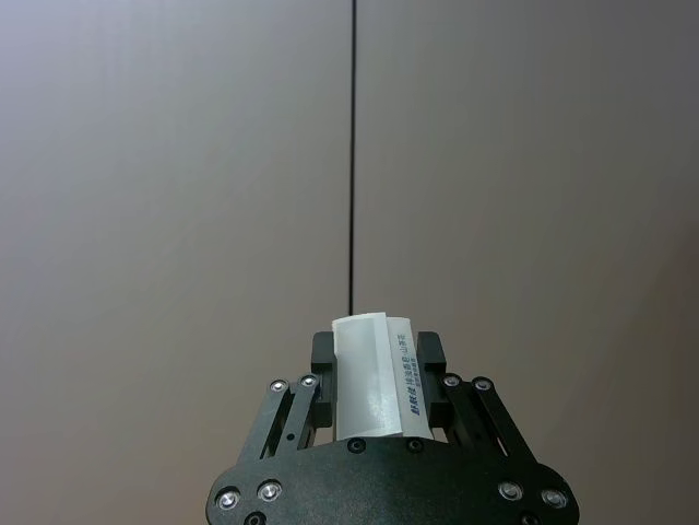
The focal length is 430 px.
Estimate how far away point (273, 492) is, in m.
0.111
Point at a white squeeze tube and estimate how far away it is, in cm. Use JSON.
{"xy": [379, 388], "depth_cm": 15.3}
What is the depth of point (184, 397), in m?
0.334
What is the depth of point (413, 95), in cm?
38.0
